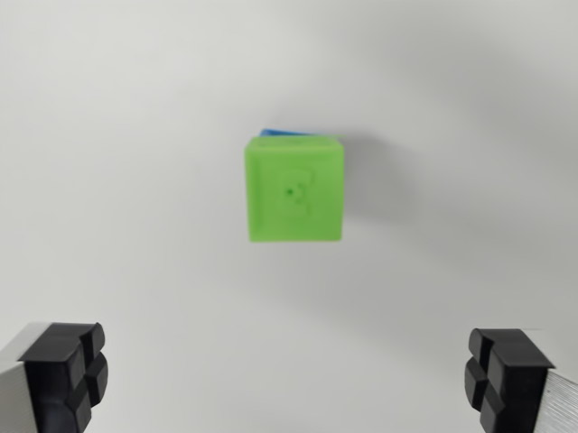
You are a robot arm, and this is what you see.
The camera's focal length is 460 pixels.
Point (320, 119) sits 13.7 in from the camera.
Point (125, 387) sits 16.4 in from the camera.
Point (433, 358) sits 15.9 in from the camera.
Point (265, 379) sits 16.3 in from the camera.
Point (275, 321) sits 15.6 in from the camera.
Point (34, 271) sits 15.2 in from the camera.
